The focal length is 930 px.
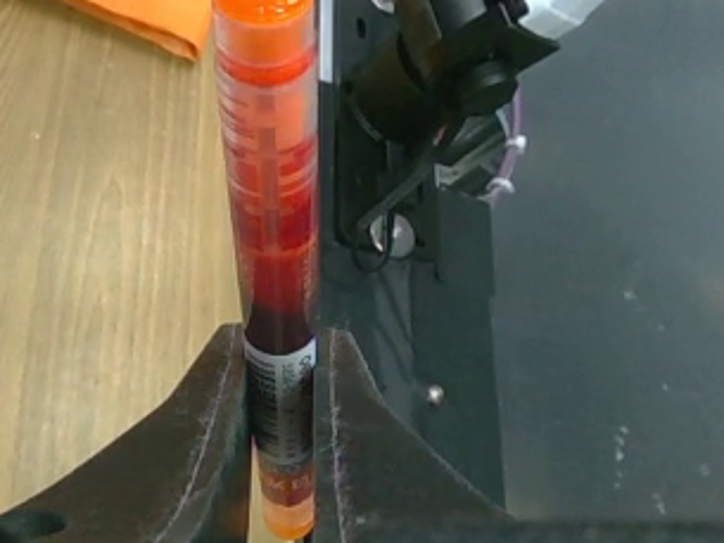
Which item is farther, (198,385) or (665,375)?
(665,375)

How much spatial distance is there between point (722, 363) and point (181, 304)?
1.354ft

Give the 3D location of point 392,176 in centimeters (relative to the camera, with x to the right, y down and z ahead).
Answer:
(1.8, -5.8, 56.7)

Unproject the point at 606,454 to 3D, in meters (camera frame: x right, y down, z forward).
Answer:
(0.153, 0.115, 0.597)

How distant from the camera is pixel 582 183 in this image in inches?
26.56

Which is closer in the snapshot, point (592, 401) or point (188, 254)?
point (188, 254)

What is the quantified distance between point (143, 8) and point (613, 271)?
0.36 m

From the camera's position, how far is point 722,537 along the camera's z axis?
34mm

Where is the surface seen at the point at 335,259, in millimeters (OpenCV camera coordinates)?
(-16, -7, 540)

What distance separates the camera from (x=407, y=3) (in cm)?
49.2

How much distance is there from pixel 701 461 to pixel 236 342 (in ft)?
1.89

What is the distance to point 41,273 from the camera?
0.45 m

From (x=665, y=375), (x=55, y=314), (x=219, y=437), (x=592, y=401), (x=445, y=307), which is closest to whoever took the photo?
(x=219, y=437)

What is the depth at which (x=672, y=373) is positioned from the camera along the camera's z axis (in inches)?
25.75

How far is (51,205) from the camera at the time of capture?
0.46 metres

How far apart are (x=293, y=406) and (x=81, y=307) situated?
1.208ft

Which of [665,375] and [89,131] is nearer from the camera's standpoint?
[89,131]

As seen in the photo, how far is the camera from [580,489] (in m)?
0.57

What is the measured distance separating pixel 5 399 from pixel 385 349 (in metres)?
0.21

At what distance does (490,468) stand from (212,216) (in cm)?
21.5

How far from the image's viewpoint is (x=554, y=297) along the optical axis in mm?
621

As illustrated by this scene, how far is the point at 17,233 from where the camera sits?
1.468ft

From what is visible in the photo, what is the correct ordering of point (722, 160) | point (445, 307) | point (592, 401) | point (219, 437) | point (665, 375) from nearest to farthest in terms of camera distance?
1. point (219, 437)
2. point (445, 307)
3. point (592, 401)
4. point (665, 375)
5. point (722, 160)
